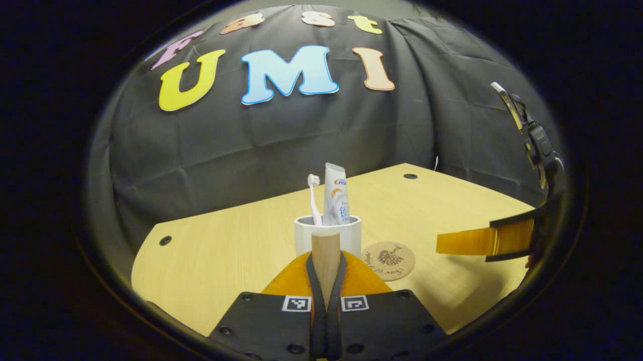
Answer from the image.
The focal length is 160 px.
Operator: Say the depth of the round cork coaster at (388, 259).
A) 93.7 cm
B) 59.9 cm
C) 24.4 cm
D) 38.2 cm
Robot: C
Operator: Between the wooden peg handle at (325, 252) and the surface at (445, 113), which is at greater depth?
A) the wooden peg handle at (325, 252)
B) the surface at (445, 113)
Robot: B
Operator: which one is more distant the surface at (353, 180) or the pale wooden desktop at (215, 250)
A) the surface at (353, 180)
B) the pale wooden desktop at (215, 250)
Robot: A
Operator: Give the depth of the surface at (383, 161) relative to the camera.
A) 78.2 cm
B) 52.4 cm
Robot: A
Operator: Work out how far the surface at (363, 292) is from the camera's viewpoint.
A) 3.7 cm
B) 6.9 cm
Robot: B
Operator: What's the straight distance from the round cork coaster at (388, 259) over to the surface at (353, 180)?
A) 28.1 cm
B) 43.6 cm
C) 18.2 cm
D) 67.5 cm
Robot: B
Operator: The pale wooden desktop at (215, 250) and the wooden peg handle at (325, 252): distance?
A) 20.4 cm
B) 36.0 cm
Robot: B
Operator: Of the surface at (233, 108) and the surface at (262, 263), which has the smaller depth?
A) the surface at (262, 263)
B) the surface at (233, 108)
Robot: A
